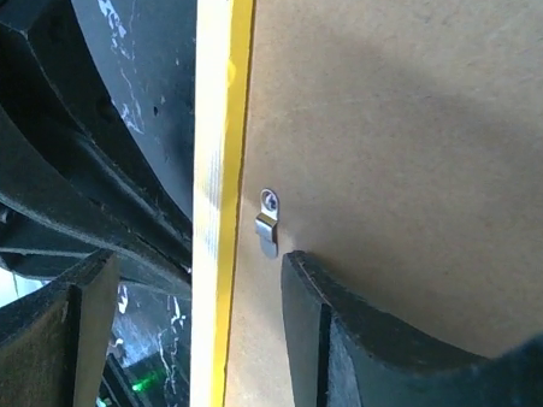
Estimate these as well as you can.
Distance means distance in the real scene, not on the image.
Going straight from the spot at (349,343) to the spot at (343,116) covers 5.9 cm.
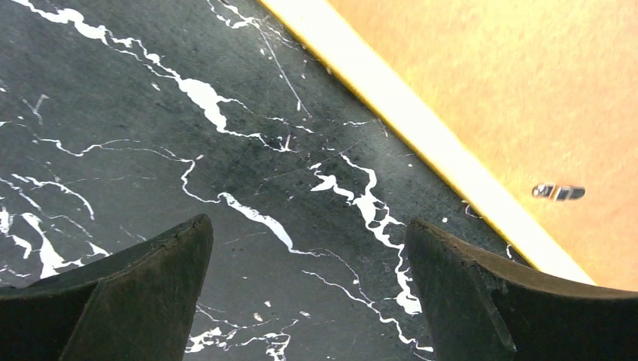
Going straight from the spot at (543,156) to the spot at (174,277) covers 16.9 cm.
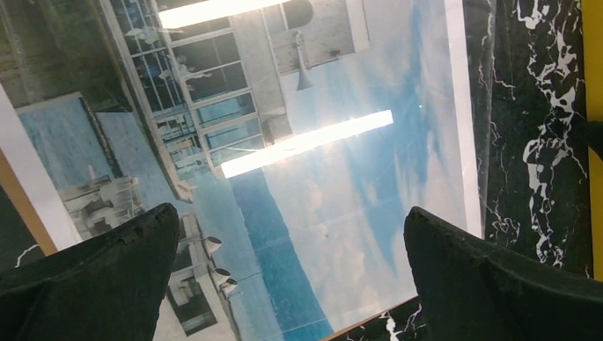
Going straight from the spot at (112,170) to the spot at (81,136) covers 2.5 cm.
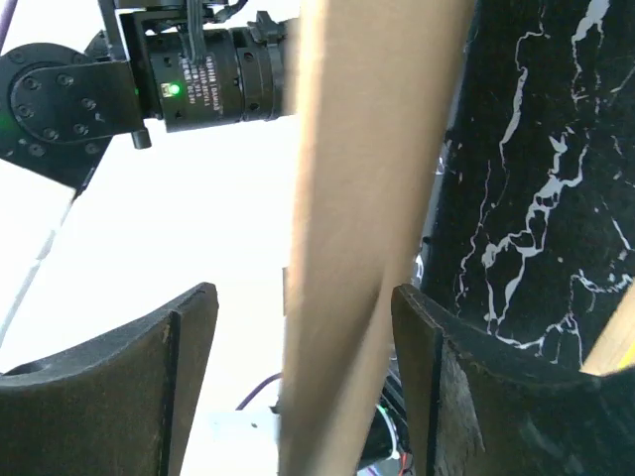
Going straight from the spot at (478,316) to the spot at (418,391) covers 25.3 cm.
